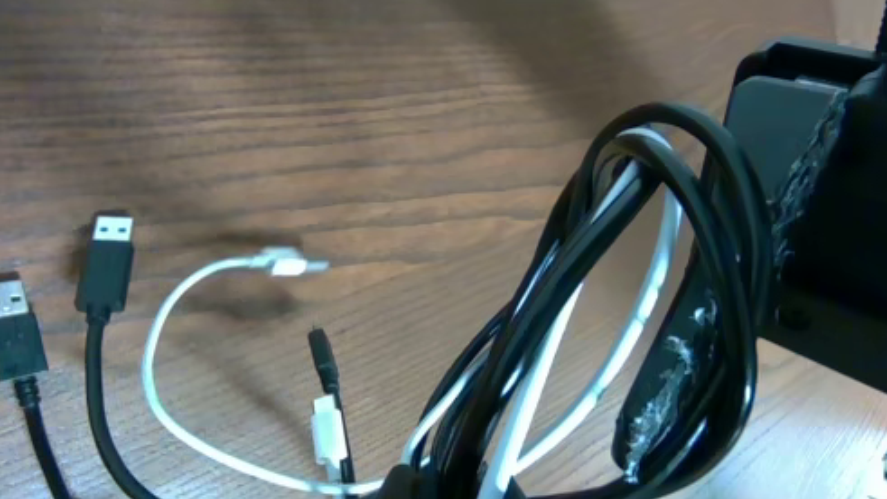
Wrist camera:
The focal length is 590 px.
Distance of the black USB plug @ (100, 299) from the lens? Give it in millimetres. 216
